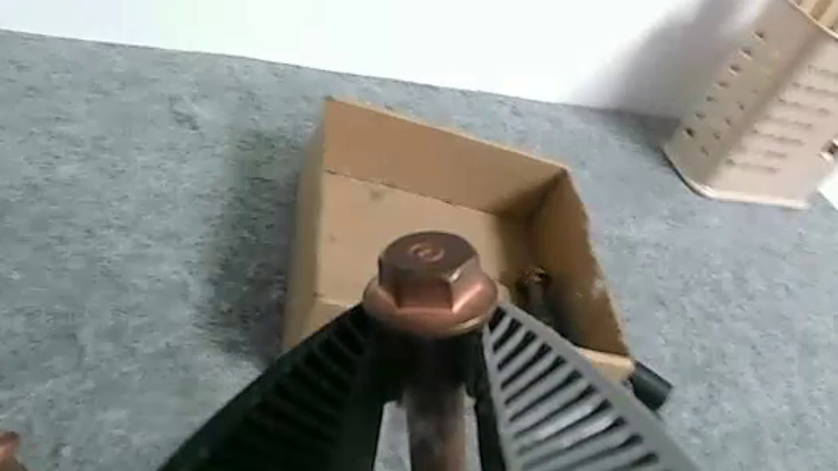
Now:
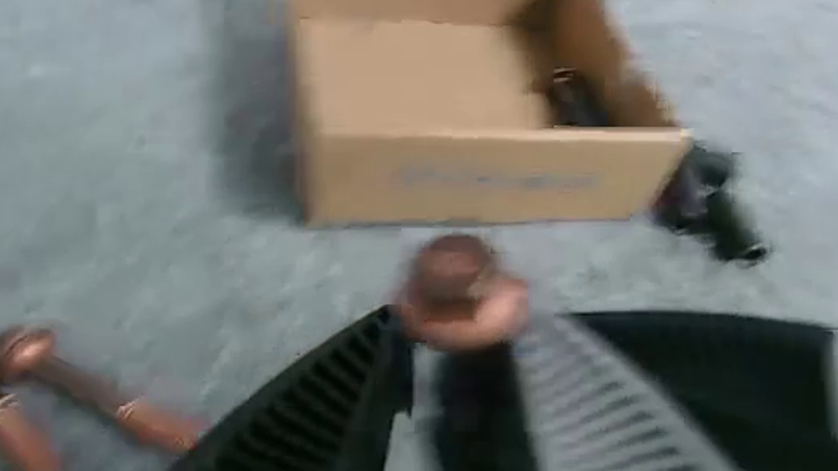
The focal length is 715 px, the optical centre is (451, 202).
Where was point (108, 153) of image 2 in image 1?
[114, 264]
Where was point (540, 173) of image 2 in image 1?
hidden
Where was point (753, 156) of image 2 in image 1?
[686, 382]
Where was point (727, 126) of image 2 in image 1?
[673, 350]
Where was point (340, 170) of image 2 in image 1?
hidden
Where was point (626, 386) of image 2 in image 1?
on the gripper
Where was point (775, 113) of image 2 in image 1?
[717, 347]
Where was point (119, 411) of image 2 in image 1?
out of view
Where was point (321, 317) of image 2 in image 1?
hidden
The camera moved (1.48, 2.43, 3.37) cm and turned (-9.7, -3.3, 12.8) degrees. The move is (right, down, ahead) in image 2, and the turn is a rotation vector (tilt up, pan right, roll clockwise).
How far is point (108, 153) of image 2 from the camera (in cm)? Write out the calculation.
In image 1: (114, 264)
Lens distortion: small
Without the rotation = (114, 264) rotated by (9.7, 3.3, -12.8) degrees = (173, 210)
Parallax in x = 173 - 108 = 65 px
Pixels from centre = 173 - 451 = -278 px
Depth = (focal length · move right - pixels from centre · move ahead) / parallax = (715 · 1.48 - (-278) · 3.37) / 65 = (1058.2 - (-936.86)) / 65 = 1995.06 / 65 = 30.7 cm
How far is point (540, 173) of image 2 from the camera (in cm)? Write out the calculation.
In image 1: hidden, so can't triangulate
Depth ≈ 28.7 cm
